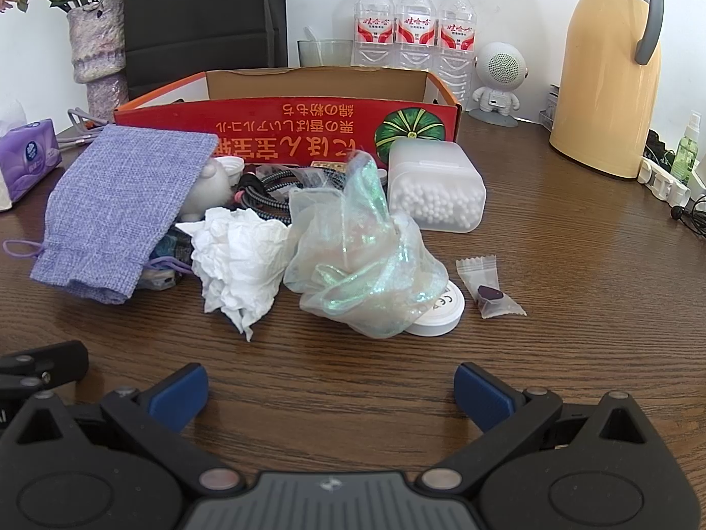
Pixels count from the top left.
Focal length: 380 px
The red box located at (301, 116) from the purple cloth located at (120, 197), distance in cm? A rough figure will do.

Approx. 16 cm

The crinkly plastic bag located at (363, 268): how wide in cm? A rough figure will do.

Approx. 6 cm

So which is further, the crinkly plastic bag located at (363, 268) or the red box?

The red box

